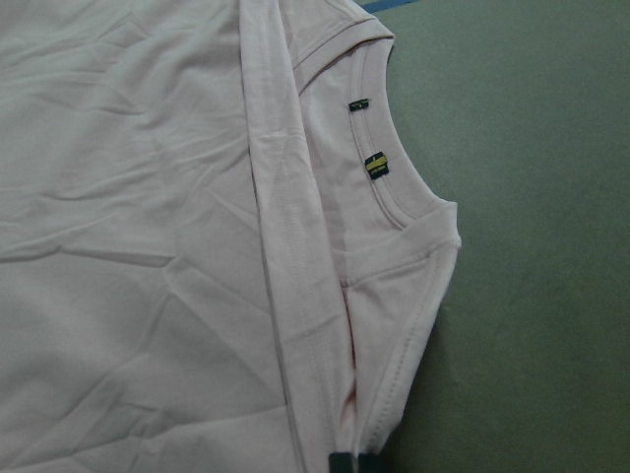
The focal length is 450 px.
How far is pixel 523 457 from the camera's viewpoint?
195 millimetres

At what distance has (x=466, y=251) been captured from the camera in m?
0.237

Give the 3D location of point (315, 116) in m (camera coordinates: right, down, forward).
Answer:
(0.000, -0.073, 0.282)

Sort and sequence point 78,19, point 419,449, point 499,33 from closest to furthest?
point 419,449 < point 499,33 < point 78,19

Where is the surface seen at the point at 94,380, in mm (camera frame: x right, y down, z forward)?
(-110, 72, 225)

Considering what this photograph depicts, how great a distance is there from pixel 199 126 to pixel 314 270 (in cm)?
13.3

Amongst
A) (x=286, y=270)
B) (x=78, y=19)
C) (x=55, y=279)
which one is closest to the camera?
(x=286, y=270)

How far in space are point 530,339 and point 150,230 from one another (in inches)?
8.24

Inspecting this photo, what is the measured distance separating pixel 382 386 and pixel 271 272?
82 millimetres

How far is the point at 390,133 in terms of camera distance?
0.262m

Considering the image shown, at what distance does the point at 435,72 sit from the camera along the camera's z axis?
0.289m

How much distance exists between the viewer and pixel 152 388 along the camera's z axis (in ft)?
0.731

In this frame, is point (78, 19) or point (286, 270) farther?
point (78, 19)

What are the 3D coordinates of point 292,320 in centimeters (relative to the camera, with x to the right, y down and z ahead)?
(-1.1, 4.1, 21.9)

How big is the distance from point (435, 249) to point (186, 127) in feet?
0.588

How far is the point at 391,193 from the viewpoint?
245 mm

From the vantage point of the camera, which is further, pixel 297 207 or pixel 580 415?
pixel 297 207

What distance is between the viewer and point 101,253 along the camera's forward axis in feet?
0.851

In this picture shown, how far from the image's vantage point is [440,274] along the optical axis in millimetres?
207

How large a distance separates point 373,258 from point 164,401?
0.123m

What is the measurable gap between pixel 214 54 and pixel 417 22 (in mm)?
142

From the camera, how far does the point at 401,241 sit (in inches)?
8.98

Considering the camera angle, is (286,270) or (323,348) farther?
(286,270)
